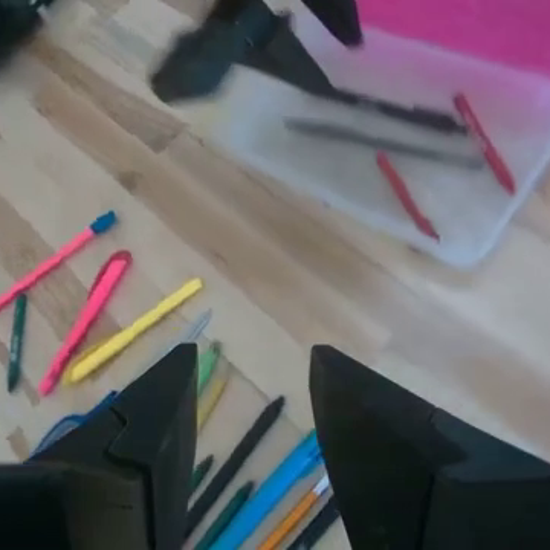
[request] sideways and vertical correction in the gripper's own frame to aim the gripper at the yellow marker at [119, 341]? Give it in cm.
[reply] You'd move 8.1 centimetres to the left and 13.0 centimetres down.
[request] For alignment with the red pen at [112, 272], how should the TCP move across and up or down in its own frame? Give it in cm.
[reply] The in-plane displacement from the gripper axis to the red pen at [112, 272] amounts to 9.1 centimetres to the left and 8.7 centimetres down.
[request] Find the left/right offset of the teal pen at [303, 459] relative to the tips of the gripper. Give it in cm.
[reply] From here, 5.1 centimetres to the right.
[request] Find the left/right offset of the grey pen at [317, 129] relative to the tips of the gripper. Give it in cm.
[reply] From here, 7.8 centimetres to the right.
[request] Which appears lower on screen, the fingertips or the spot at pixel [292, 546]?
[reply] The spot at pixel [292, 546] is lower in the shot.
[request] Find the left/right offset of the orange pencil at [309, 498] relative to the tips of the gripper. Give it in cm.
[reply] From here, 5.4 centimetres to the right.
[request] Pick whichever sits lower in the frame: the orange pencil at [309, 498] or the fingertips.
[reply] The orange pencil at [309, 498] is lower in the frame.
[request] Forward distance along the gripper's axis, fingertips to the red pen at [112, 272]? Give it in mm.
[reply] I'd say 300 millimetres.
